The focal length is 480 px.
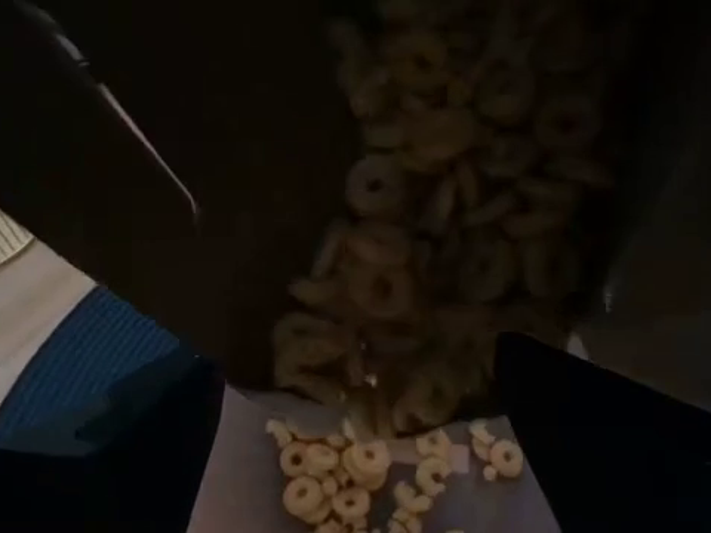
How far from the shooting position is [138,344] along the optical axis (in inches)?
9.70

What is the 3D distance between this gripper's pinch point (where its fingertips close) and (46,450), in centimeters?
6.9

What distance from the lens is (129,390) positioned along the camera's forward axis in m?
0.071

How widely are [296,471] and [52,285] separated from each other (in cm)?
18.7

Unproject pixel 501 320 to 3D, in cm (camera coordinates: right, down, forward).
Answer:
(3.1, 1.2, 10.5)

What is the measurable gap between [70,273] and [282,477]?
0.184m

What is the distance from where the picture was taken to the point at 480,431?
0.717 ft

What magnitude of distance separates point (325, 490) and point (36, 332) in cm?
18.1

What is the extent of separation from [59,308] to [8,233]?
2.97 inches

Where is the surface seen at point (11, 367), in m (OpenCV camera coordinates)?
(-0.178, 0.053, 0.235)

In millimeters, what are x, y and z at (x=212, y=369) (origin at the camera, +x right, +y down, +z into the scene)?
(-27, 20, 89)

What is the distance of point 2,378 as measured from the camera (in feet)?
0.757

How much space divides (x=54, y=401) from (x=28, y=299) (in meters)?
0.074

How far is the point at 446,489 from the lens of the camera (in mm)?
204

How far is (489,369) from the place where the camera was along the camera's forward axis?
11.1 centimetres

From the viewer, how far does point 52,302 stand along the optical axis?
0.262m

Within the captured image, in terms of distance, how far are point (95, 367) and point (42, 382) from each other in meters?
0.026

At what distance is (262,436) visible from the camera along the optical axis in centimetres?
19.9

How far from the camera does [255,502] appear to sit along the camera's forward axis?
0.595 ft
